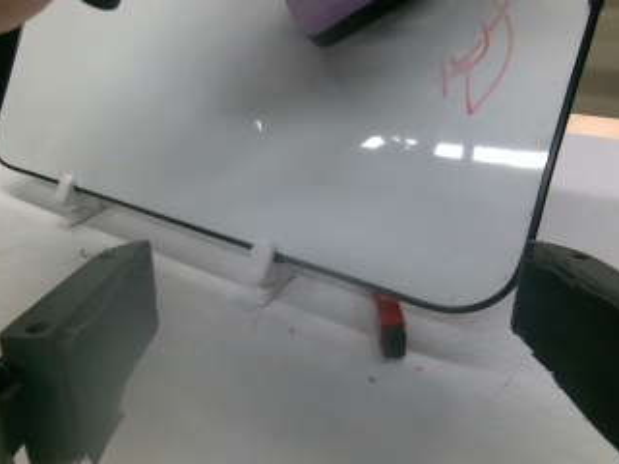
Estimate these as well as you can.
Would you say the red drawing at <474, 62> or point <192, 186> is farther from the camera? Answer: point <192, 186>
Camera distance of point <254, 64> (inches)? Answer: roughly 9.1 in
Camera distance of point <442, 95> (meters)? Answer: roughly 0.190 m
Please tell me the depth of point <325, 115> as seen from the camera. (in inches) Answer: roughly 8.3 in
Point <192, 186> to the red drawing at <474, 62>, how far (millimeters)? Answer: roughly 158 mm
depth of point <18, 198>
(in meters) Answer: roughly 0.335 m
